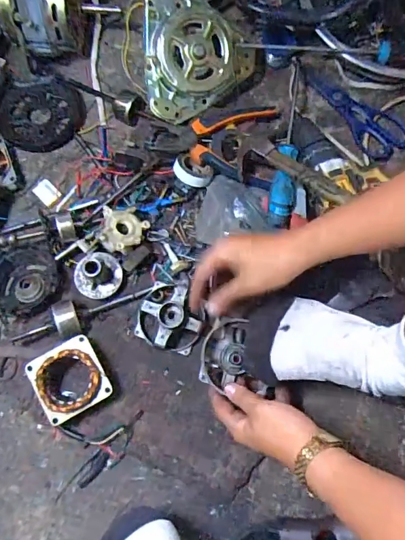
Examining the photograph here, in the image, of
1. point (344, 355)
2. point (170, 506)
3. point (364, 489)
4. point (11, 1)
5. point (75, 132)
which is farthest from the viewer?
point (75, 132)

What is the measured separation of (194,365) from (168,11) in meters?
0.461

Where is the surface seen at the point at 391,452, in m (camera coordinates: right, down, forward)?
(0.220, 0.212, 0.513)

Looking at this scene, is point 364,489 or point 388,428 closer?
point 364,489

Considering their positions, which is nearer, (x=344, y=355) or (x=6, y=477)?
(x=344, y=355)

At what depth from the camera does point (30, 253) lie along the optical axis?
56.3 cm

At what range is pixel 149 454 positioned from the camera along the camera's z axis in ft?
1.661

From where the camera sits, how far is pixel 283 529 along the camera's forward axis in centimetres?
48.2

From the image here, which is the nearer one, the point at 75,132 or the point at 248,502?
the point at 248,502

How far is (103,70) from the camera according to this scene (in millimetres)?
650

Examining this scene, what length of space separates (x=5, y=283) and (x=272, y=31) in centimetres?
50.1

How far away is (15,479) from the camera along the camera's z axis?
501 mm

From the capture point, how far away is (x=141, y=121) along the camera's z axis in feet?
2.043

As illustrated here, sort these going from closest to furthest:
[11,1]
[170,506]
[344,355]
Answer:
[344,355], [170,506], [11,1]

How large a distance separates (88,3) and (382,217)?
0.516 metres

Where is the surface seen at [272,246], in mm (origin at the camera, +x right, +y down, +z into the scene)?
(68, -23, 424)

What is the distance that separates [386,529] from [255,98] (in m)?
0.565

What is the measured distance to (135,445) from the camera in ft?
1.662

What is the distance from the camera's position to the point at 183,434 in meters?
0.511

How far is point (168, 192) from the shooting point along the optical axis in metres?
0.589

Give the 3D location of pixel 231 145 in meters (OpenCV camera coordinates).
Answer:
(0.040, -0.171, 0.595)

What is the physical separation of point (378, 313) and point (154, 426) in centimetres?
28.8

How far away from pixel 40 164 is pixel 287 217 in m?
0.355
